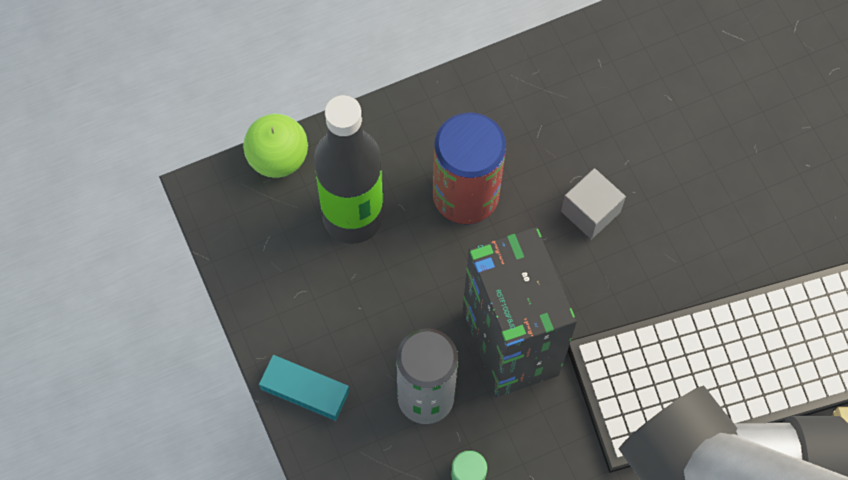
> Now find how far the keyboard @ <725, 351> is from the block @ <304, 387>. Measure in feet. Use a full sentence.
The 3D distance between the block @ <304, 387> and the keyboard @ <725, 351> comes to 1.3 feet.
> What's the camera depth reading for the box @ <517, 311> in feet? Use a full sentence.
Looking through the camera, the box @ <517, 311> is about 4.1 feet away.
> Tell me the distance from the camera to the keyboard @ <725, 351>. Measure in feet. Use a full sentence.
The image puts the keyboard @ <725, 351> at a depth of 4.6 feet.
> What's the difference between how far the can @ <468, 167> is and how far point <841, 423> is from the camera in feet? Use a full sentence.
The range offset of the can @ <468, 167> beyond point <841, 423> is 0.8 feet.
> Checking: how far is the block @ <304, 387> from my camera right now in feet? Use a full sentence.
The distance from the camera to the block @ <304, 387> is 4.5 feet.
> Tell me the distance from the camera to point <537, 41>. Measure in feet. Use a full sentence.
Point <537, 41> sits 5.1 feet from the camera.
> How far away does point <438, 438> sit from the point where this was shot in feet? Use a full sentence.
The scene depth at point <438, 438> is 4.6 feet.
